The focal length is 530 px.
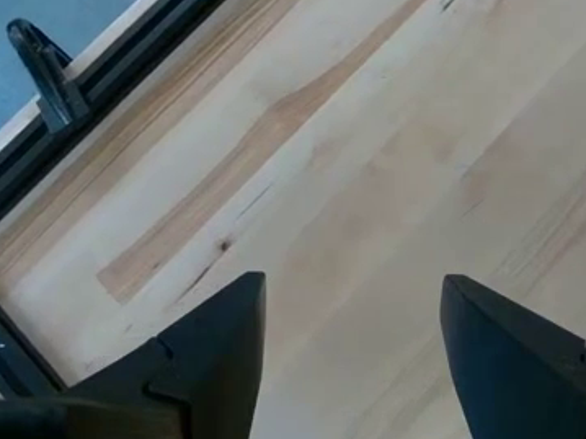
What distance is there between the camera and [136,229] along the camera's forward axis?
1.035 feet

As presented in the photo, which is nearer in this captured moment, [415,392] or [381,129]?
[415,392]

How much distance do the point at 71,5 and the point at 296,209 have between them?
132.0cm

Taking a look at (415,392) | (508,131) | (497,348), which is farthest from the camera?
(508,131)

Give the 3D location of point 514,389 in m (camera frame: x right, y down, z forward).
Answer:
(0.031, 0.024, 0.073)

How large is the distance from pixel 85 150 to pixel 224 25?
11.7 centimetres

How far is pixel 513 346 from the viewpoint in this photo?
73mm

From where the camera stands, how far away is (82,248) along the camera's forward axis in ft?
1.041

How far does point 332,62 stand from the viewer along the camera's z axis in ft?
1.049

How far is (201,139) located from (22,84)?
1.226 metres

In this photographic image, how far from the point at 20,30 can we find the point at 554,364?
0.334m

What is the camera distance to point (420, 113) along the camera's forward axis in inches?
12.05

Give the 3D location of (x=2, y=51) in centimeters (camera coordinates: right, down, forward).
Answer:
(-74.1, -43.1, 136.4)

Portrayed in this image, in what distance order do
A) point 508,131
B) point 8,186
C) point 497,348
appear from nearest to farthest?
point 497,348 → point 508,131 → point 8,186

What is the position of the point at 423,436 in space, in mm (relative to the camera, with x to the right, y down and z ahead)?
(68, 112, 272)

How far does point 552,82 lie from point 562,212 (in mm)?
78

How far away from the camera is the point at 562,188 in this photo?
28.7 centimetres

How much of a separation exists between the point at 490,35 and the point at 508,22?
0.014 metres

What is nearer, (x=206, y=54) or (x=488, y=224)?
(x=488, y=224)

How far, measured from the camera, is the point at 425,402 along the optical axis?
275 mm

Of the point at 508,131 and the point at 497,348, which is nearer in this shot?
the point at 497,348

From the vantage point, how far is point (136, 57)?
325mm

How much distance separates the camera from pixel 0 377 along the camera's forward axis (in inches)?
11.37
